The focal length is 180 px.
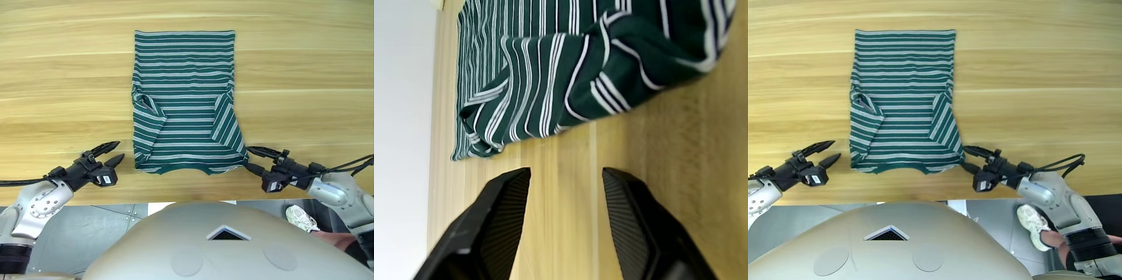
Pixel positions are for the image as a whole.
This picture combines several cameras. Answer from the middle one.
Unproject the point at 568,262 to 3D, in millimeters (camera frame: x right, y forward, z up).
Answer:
(3, 127, -80)

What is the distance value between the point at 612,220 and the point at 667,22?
0.298 feet

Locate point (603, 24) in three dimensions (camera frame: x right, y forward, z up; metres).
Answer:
(0.022, 0.095, 0.068)

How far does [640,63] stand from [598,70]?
26 millimetres

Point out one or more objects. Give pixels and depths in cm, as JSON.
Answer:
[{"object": "cloth", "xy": [567, 70], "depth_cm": 11.2}]

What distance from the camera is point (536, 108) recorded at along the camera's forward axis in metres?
0.14

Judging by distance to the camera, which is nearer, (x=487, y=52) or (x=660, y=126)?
(x=660, y=126)

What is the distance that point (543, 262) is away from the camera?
0.480 feet

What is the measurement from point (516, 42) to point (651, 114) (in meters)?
0.12

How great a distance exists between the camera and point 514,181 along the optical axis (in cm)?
7.7

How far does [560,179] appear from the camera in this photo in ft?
0.44

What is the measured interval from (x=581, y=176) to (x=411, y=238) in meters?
0.74

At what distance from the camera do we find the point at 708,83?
0.07 metres

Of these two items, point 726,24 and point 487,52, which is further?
point 487,52

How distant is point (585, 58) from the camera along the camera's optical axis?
10.6cm

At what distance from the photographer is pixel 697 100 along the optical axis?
0.246 ft

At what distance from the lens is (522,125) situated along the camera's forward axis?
0.14m

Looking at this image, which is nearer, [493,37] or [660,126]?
[660,126]
